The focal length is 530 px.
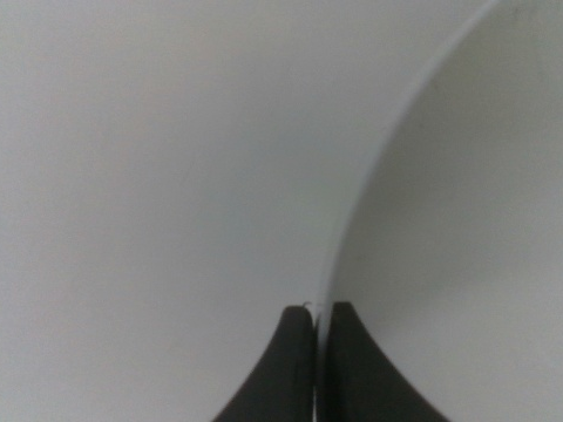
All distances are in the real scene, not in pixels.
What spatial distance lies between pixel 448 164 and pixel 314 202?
106 mm

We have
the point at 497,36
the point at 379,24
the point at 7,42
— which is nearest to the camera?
the point at 497,36

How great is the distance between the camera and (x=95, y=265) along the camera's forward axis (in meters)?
0.230

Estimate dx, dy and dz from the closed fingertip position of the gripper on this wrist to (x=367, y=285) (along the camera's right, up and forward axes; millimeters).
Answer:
(15, 11, 24)

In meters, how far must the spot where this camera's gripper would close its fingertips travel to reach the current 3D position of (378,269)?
0.033

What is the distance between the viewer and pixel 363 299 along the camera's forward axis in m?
0.143

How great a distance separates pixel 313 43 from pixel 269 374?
0.600 feet

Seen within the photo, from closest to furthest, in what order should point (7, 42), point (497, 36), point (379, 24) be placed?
point (497, 36)
point (7, 42)
point (379, 24)

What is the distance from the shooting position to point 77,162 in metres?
0.227

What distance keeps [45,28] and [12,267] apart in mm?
99

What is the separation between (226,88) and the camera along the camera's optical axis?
0.234m

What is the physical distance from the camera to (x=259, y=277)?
24.0cm

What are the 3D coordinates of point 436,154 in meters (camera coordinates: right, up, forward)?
(0.041, 0.015, 0.140)

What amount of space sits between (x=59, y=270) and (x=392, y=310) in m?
0.149

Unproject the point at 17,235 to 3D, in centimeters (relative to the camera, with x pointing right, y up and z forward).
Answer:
(-10.9, -1.0, 22.5)

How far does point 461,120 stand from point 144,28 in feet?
0.484

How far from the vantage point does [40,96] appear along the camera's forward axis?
22.3 centimetres

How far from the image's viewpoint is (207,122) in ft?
0.767

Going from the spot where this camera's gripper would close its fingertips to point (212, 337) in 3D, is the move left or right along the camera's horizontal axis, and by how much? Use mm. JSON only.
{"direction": "left", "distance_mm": 39}

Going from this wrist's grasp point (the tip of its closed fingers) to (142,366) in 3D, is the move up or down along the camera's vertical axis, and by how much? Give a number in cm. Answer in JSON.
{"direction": "down", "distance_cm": 3.7}

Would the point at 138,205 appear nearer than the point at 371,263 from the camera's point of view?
No

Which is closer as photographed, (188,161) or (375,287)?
(375,287)

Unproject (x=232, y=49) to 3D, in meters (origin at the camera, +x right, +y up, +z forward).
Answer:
(-0.021, 0.071, 0.234)

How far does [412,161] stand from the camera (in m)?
0.140

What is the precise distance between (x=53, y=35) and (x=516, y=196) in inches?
7.43

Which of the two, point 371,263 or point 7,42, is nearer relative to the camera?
point 371,263

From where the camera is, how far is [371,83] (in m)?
0.244
